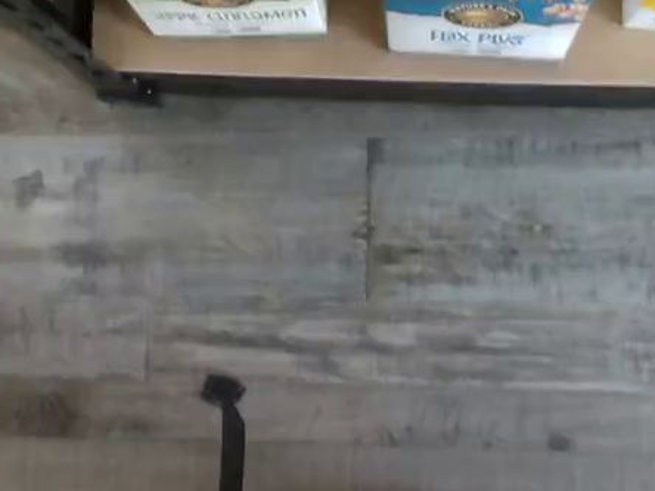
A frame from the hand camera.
Looking at this photo, what's the depth of the point at [434, 70] (mm)?
646 mm.
Looking at this photo, what's the depth of the point at [83, 133] (mm)?
754 mm.
Looking at this photo, what's the depth of the point at [487, 367] (mm)?
703 mm.
